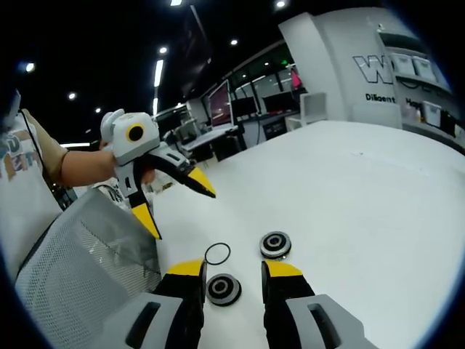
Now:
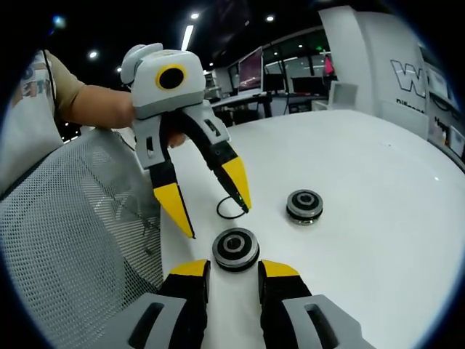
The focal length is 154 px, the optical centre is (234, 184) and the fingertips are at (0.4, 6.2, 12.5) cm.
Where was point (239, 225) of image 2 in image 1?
[222, 270]
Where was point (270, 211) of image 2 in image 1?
[247, 254]
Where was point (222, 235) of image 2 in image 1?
[210, 281]
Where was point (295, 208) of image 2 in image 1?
[267, 251]
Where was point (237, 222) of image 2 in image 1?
[220, 268]
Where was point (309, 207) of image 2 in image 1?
[279, 247]
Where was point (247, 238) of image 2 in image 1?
[229, 281]
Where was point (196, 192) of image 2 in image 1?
[183, 242]
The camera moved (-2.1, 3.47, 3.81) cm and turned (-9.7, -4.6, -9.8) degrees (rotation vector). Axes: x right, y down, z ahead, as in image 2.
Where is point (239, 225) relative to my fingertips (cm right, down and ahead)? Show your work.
Match in image 1: (222, 270)
Lens distortion: too large to triangulate
Depth ≈ 17.0 cm
Right of the camera = (x - centre x) * depth / focal length = (239 - 234) * 17.0 / 154 = 0.6 cm
Down from the camera = (y - centre y) * depth / focal length = (225 - 184) * 17.0 / 154 = 4.5 cm
From the fingertips = (right, down, depth) - fingertips = (0.6, 4.5, 17.0) - (0.4, 6.2, 12.5) = (0.2, -1.7, 4.5) cm
Between the fingers? no
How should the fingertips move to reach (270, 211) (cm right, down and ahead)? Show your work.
Match in image 1: (247, 254)
Lens distortion: small
Without the rotation = (247, 254) rotated by (9.7, 4.6, 9.8) degrees = (249, 227)
Shift in x = 249 - 270 = -21 px
Pixels from centre = 249 - 234 = 15 px
Depth = (focal length * move right - pixels from centre * move ahead) / shift = (154 * (-2.1) - 15 * 3.81) / (-21) = (-323.4 - 57.15) / (-21) = -380.55 / (-21) = 18.1 cm
Right of the camera ≈ 4.4 cm
Down from the camera ≈ 3.3 cm
From the fingertips = (right, down, depth) - fingertips = (4.4, 3.3, 18.1) - (0.4, 6.2, 12.5) = (4.0, -2.9, 5.6) cm
Between the fingers? no
